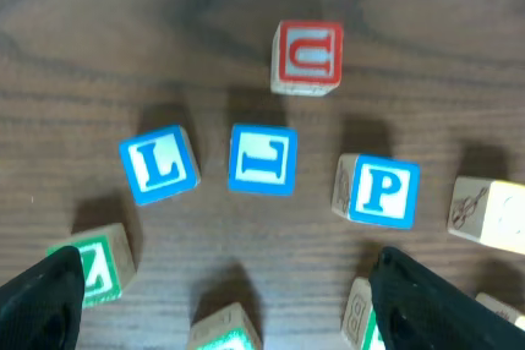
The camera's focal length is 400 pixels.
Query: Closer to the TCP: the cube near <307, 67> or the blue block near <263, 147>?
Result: blue block
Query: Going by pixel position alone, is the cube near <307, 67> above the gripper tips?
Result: yes
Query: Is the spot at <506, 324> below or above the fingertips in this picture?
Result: below
